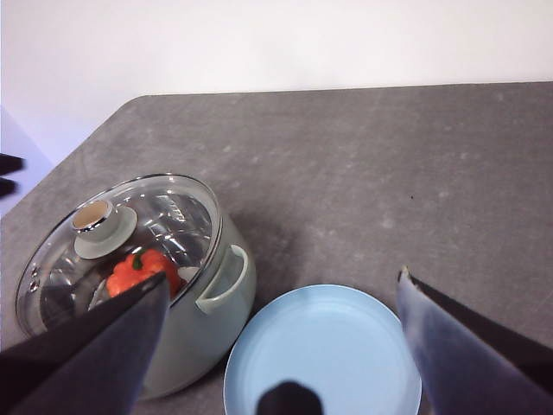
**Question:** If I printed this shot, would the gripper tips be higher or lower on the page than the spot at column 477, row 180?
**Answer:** Lower.

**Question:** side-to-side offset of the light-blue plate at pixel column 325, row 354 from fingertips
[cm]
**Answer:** 4.6 centimetres to the right.

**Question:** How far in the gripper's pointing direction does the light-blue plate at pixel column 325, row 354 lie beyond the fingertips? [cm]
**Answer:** Approximately 22.3 centimetres.

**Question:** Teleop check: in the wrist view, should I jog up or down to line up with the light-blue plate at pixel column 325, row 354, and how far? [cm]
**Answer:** 23.3 centimetres down.

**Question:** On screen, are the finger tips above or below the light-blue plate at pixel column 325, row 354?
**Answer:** Above.

